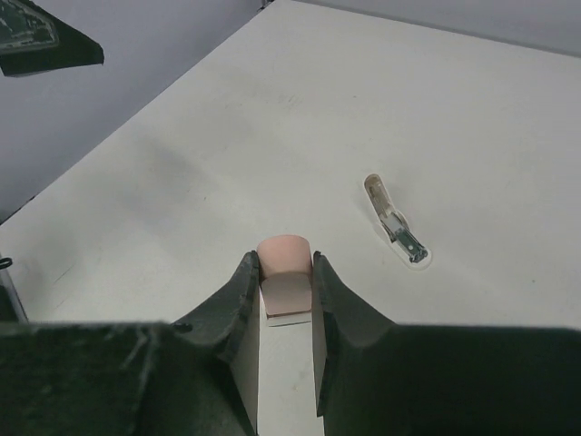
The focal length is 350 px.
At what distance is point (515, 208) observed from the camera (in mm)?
351

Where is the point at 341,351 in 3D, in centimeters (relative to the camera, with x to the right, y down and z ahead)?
(1.0, 2.6, 7.0)

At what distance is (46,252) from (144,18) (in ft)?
1.517

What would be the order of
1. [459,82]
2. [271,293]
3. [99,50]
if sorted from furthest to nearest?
1. [459,82]
2. [99,50]
3. [271,293]

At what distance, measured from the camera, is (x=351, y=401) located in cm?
6.3

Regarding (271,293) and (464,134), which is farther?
(464,134)

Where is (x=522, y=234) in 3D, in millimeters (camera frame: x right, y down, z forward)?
(221, 14, 336)

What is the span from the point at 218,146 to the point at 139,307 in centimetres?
25.4

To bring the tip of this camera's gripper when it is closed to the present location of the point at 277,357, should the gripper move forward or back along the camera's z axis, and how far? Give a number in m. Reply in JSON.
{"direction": "forward", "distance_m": 0.192}

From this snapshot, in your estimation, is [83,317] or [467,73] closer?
[83,317]

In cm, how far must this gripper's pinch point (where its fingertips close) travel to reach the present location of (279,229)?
27.2

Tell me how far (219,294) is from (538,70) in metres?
0.516

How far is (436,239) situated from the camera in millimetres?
359

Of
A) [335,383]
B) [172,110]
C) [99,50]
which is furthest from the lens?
[172,110]

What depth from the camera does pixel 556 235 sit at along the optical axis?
0.327 metres

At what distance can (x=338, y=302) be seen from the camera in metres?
0.093

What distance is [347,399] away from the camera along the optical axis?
2.53 inches

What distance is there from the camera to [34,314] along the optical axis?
0.459 metres

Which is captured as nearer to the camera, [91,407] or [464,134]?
[91,407]

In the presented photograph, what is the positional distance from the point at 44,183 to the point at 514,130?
2.587ft

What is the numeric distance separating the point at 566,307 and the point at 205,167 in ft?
1.468

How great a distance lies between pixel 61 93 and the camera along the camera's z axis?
63.0 cm

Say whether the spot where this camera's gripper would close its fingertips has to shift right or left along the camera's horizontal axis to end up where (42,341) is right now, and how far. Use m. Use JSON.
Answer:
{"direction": "left", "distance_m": 0.022}

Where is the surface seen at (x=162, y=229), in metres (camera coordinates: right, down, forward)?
(-0.175, 0.012, 0.476)

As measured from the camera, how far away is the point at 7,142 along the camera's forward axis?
61.1 centimetres

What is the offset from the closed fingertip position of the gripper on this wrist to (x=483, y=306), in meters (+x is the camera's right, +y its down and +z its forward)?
(0.172, 0.059, 0.163)

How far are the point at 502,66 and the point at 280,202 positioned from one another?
0.341m
